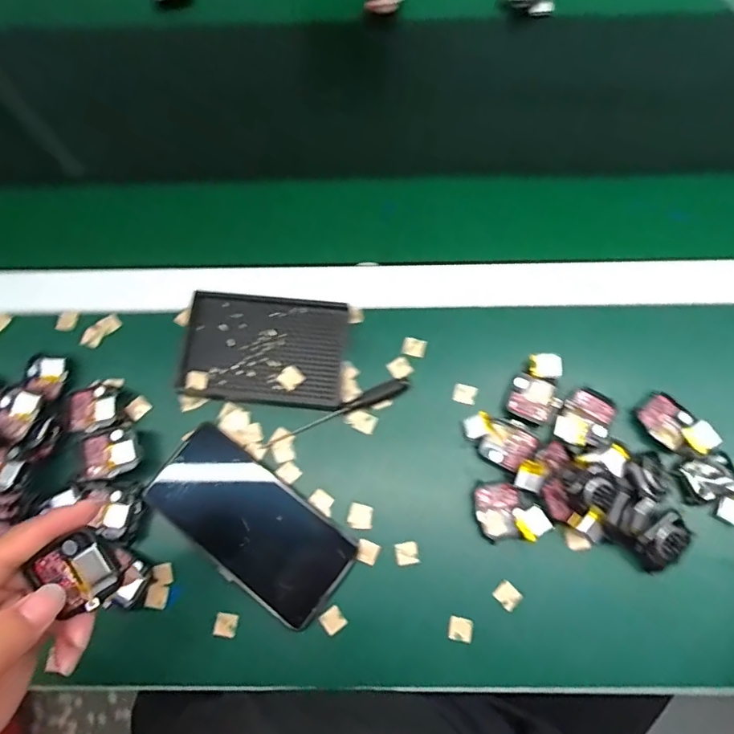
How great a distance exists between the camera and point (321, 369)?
422mm

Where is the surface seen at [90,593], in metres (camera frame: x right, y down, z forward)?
(-0.139, 0.114, 0.252)

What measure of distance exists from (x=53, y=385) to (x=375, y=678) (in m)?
0.35

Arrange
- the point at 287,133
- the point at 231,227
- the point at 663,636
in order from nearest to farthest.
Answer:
the point at 663,636
the point at 231,227
the point at 287,133

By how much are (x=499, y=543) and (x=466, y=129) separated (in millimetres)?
892

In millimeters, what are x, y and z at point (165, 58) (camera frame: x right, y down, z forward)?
(-228, -349, 566)

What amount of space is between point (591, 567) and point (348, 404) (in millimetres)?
226

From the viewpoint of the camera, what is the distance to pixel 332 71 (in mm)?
865

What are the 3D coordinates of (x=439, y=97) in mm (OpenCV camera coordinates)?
(139, -515, 956)

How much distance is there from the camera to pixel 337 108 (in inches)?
36.46

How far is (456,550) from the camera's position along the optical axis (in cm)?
38.6

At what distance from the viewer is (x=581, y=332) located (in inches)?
17.46

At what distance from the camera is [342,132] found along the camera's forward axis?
0.95 meters

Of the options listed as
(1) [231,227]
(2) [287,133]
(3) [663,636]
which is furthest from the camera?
(2) [287,133]

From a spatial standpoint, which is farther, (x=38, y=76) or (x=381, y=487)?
(x=38, y=76)

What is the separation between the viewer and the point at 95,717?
3.263 feet

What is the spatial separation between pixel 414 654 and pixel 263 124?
2.404ft

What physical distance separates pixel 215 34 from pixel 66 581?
2.027 ft

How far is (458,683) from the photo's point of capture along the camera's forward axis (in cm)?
36.5

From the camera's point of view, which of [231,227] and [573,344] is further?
[231,227]

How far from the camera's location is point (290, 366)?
418 millimetres

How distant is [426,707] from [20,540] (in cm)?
28.8

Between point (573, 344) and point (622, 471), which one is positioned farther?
point (573, 344)
